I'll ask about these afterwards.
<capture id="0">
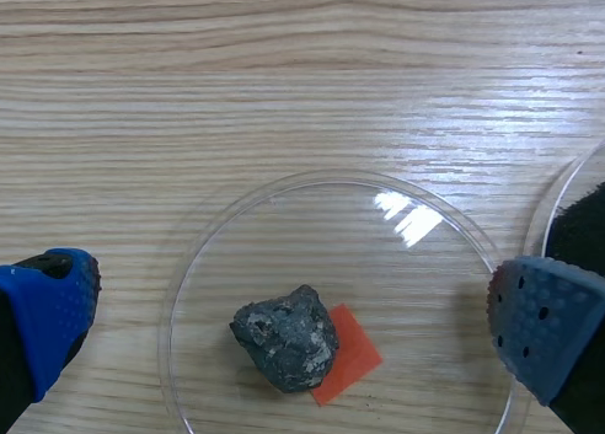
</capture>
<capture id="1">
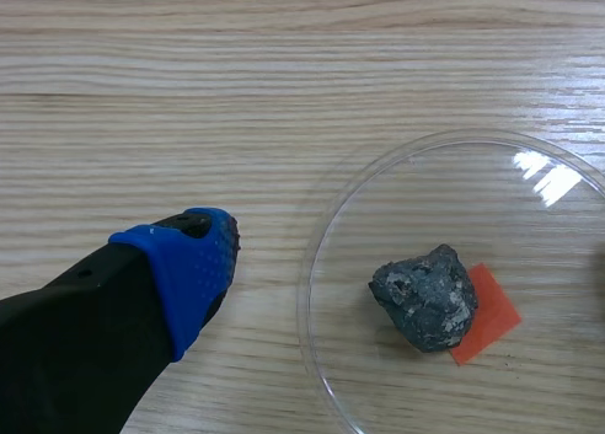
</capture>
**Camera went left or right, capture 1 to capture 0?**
right

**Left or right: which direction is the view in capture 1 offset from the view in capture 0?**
left

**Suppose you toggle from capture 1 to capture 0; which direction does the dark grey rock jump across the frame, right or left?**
left

